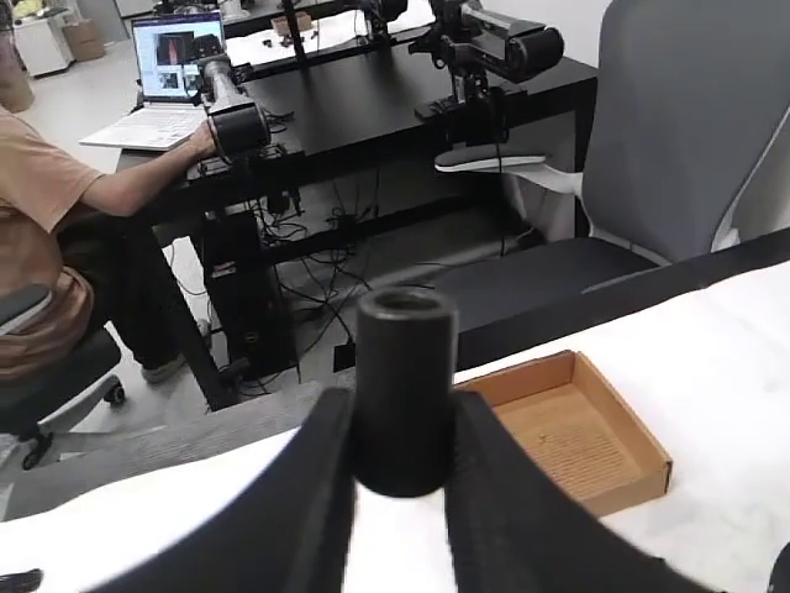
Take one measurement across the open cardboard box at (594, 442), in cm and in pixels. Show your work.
Actual size ≈ 16.7 cm
Endpoints: (516, 366), (651, 498)
Size in pixels = sqrt((651 - 516)^2 + (498 - 366)^2) = 189 px
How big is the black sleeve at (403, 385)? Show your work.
Actual size ≈ 3.6 cm
Endpoints: (399, 497), (408, 287)
Size in pixels = sqrt((408 - 399)^2 + (497 - 287)^2) = 210 px
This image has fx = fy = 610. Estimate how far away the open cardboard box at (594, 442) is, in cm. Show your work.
Depth = focal length * actual size / size in pixels = 610 * 16.7 / 189 = 53.9 cm
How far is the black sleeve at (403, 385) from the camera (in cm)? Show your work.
Depth = focal length * actual size / size in pixels = 610 * 3.6 / 210 = 10.5 cm
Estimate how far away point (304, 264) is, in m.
2.349
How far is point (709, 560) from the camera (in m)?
0.462
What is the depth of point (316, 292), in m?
2.181
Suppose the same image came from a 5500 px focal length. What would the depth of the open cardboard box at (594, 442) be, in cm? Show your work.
Depth = focal length * actual size / size in pixels = 5500 * 16.7 / 189 = 486.0 cm
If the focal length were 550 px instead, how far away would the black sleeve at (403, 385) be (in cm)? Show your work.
Depth = focal length * actual size / size in pixels = 550 * 3.6 / 210 = 9.4 cm
